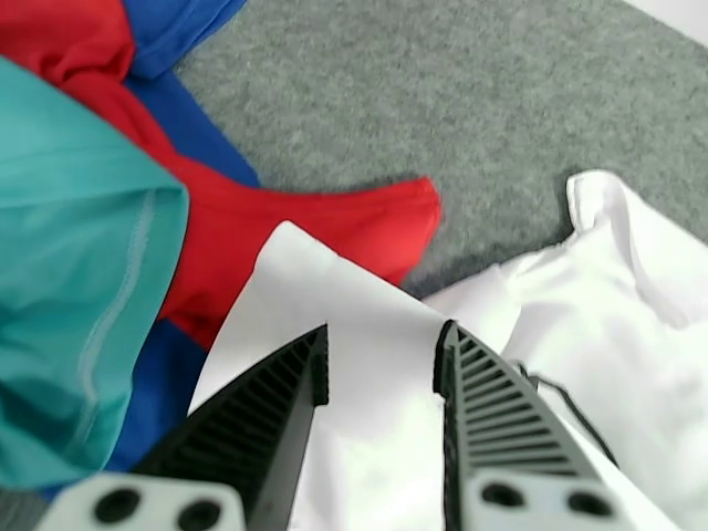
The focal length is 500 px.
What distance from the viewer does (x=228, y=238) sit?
181mm

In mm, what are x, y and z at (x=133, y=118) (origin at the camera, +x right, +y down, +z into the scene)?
(-81, -54, 194)

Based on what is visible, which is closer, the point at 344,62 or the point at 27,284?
the point at 27,284

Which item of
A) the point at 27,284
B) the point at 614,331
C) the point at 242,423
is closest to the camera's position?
the point at 242,423

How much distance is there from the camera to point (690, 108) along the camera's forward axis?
0.896ft

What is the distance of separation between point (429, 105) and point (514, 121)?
0.045m

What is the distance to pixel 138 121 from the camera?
194 millimetres

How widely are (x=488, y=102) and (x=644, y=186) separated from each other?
89 mm

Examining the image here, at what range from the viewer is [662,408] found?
0.694ft

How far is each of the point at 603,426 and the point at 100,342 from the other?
0.649ft

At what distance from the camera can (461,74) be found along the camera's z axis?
0.867 feet

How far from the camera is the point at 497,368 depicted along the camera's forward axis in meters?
0.108

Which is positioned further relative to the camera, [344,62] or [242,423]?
[344,62]

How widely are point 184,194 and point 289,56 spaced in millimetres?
115

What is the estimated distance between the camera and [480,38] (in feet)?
0.894

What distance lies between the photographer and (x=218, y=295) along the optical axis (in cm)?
17.8

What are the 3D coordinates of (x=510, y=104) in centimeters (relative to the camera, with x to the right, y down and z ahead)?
(8.6, -8.1, 26.3)

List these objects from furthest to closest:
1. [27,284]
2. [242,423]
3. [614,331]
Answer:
1. [614,331]
2. [27,284]
3. [242,423]

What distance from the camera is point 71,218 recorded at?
17.0cm

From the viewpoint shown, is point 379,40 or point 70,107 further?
point 379,40

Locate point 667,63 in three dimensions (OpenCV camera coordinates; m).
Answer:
(0.182, -0.111, 0.282)

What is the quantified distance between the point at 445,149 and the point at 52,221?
174 mm

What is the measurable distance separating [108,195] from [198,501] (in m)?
0.129
